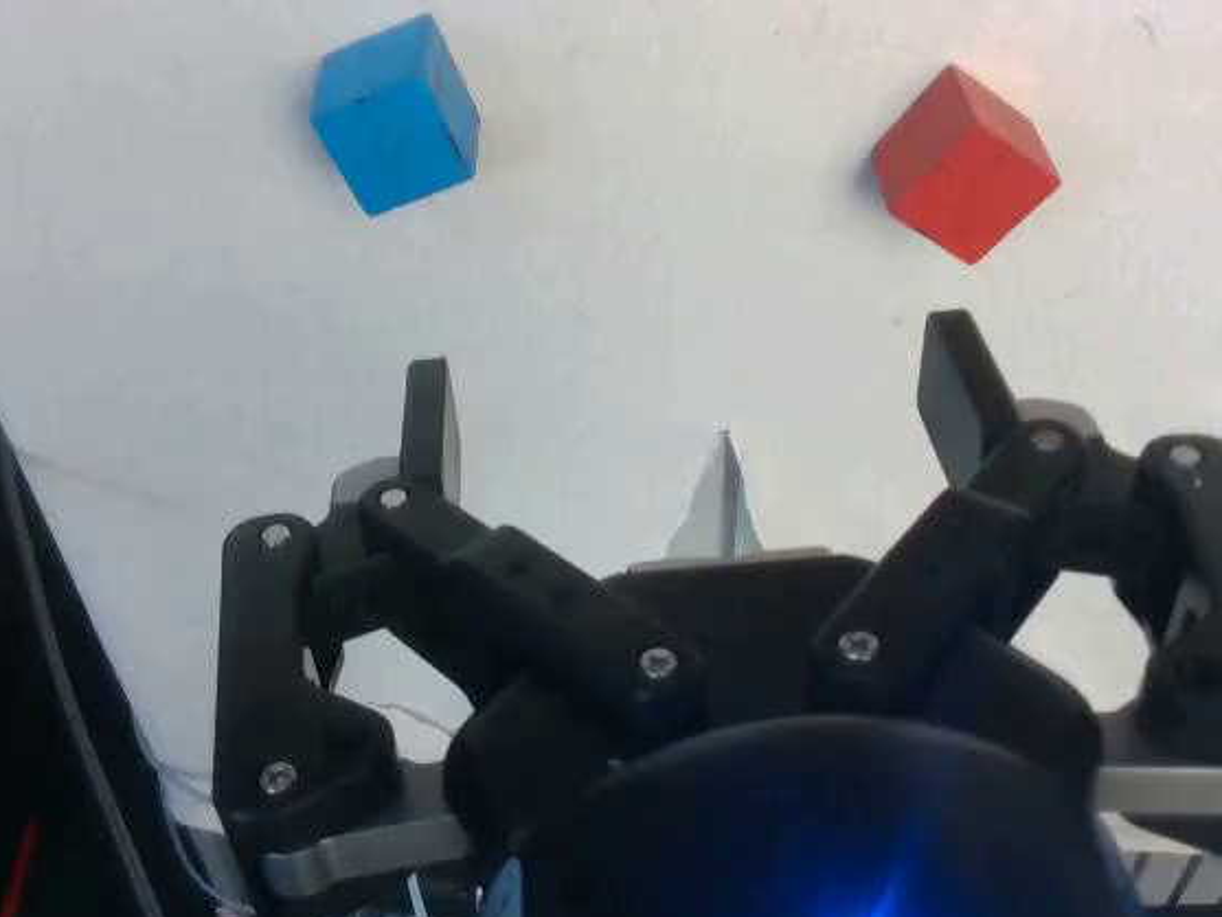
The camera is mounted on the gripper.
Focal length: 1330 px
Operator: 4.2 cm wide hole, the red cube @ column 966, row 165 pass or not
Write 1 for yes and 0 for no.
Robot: 0
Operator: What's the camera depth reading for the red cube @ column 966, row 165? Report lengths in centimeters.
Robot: Maybe 53.1 cm.
